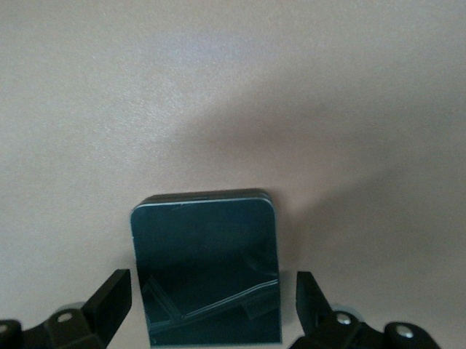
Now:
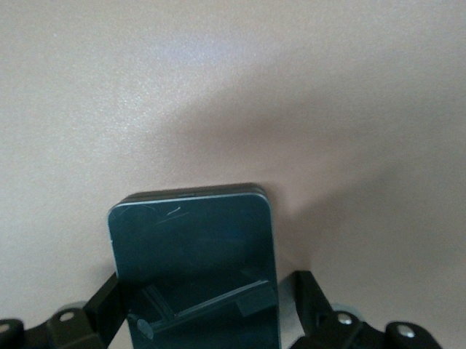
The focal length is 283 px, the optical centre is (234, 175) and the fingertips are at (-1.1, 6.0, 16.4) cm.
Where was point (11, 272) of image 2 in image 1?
[49, 266]
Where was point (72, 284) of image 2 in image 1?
[101, 277]
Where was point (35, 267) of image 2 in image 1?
[70, 262]
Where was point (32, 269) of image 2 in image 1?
[68, 264]
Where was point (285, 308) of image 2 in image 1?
[286, 303]
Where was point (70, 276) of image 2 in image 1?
[101, 270]
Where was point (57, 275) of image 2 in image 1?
[90, 270]
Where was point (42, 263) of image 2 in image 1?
[77, 258]
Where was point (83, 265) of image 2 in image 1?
[113, 260]
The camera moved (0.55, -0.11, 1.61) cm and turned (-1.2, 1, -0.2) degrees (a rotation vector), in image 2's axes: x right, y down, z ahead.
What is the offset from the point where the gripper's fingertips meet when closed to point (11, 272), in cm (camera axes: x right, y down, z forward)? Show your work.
Same point in image 1: (49, 266)
Lens distortion: small
With the camera's turn undone = (49, 266) rotated by (1.2, -1, 0.2) degrees = (43, 260)
Disparity in x = 43 - 11 = 32 px
Pixels from centre = 43 - 234 = -191 px
Depth = (focal length * move right - pixels from centre * move ahead) / disparity = (283 * 0.55 - (-191) * 1.61) / 32 = (155.65 - (-307.51)) / 32 = 463.16 / 32 = 14.5 cm
Right of the camera ≈ -11.6 cm
Down from the camera ≈ 5.0 cm
Offset = (right, down, depth) - fingertips = (-11.6, 5.0, 14.5) - (-1.1, 6.0, 16.4) = (-10.5, -1.0, -1.9) cm
Would the fingertips close on that exact spot? no
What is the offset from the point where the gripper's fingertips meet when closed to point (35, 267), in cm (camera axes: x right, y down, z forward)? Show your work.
Same point in image 1: (70, 262)
Lens distortion: small
With the camera's turn undone = (70, 262) rotated by (1.2, -1, 0.2) degrees = (64, 256)
Disparity in x = 64 - 35 = 29 px
Pixels from centre = 64 - 234 = -170 px
Depth = (focal length * move right - pixels from centre * move ahead) / disparity = (283 * 0.55 - (-170) * 1.61) / 29 = (155.65 - (-273.7)) / 29 = 429.35 / 29 = 14.8 cm
Right of the camera ≈ -10.6 cm
Down from the camera ≈ 4.9 cm
Offset = (right, down, depth) - fingertips = (-10.6, 4.9, 14.8) - (-1.1, 6.0, 16.4) = (-9.5, -1.1, -1.6) cm
Would the fingertips close on that exact spot? no
